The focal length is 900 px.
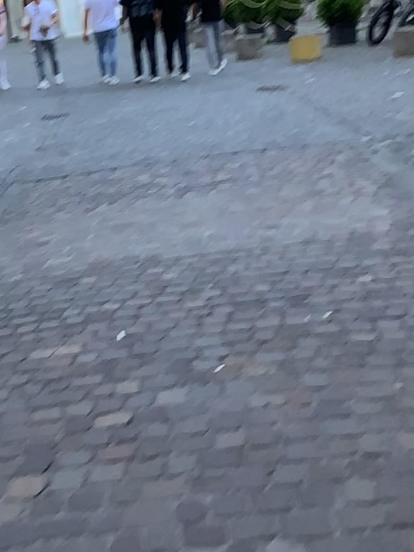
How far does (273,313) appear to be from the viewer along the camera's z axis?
358 cm

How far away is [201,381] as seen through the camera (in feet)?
9.90

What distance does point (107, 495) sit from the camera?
7.81 feet

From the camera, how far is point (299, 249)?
4376mm

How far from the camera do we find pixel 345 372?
2.98 metres

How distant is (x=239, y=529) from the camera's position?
2175 millimetres

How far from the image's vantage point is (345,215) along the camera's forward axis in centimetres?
492

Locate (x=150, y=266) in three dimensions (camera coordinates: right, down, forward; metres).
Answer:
(-0.27, -0.05, 4.36)

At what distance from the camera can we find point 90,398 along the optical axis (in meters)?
2.99

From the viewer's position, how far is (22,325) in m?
3.77
